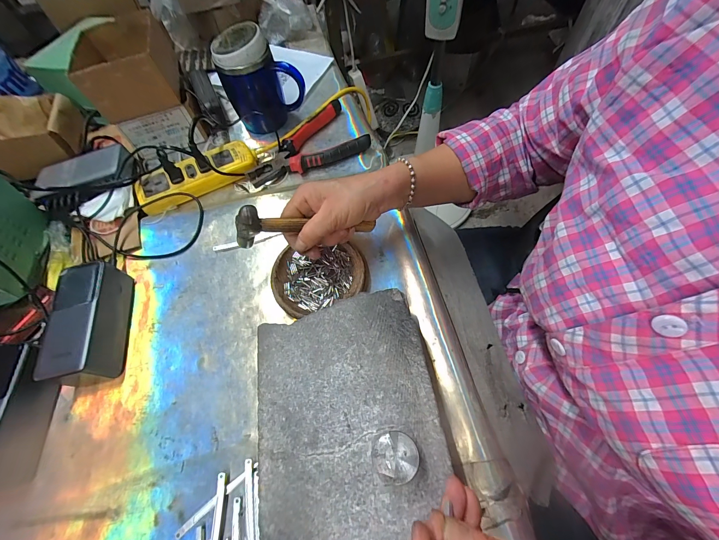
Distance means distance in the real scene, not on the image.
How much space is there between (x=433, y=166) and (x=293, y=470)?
0.32 meters

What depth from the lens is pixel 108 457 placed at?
12.12 inches

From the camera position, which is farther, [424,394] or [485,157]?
[485,157]

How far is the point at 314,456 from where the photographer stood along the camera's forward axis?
0.25 meters

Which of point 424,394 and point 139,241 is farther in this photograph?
point 139,241

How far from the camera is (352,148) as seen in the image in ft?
1.59

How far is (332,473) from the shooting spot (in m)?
0.24

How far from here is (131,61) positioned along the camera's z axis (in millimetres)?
397

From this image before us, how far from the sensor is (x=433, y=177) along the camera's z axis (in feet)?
1.14

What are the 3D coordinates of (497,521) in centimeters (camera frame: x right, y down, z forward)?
(11.8, 21.6, 26.4)

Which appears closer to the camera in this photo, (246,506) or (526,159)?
(246,506)

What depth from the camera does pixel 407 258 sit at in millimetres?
389

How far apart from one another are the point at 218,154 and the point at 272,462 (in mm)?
426

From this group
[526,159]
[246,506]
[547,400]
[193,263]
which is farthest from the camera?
[193,263]

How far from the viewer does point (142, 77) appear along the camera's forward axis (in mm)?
416

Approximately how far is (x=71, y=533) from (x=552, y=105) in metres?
0.60

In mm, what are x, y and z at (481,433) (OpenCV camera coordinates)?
(117, 157, 296)

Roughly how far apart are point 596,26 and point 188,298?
1034 mm

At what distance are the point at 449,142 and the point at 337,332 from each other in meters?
0.25

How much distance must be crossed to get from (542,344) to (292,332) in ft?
0.91

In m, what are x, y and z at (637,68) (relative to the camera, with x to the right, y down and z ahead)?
(0.173, -0.126, 0.192)

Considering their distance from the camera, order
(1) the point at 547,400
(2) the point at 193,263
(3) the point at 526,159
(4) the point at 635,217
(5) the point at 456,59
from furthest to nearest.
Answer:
(5) the point at 456,59 → (2) the point at 193,263 → (3) the point at 526,159 → (1) the point at 547,400 → (4) the point at 635,217

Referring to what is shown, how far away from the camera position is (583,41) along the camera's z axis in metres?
0.76
